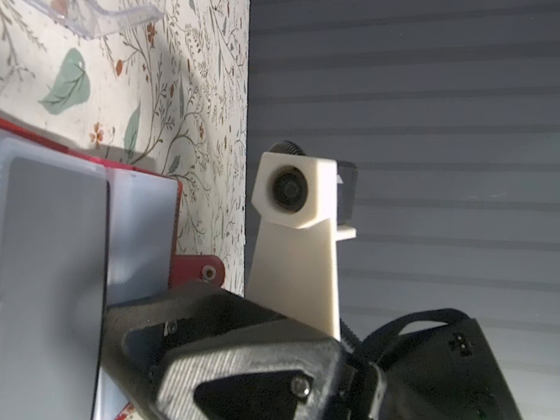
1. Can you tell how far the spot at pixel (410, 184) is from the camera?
74.1 cm
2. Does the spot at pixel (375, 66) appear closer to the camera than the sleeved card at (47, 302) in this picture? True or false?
false
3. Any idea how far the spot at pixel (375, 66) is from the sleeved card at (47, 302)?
72.0 cm
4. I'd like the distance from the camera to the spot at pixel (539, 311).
74.2 cm
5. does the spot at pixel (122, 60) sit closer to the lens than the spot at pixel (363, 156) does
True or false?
true
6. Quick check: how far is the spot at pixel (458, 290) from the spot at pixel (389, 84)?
32.9 cm
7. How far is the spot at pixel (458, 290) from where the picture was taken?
74.3 cm
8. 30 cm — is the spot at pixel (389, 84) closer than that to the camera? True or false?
false
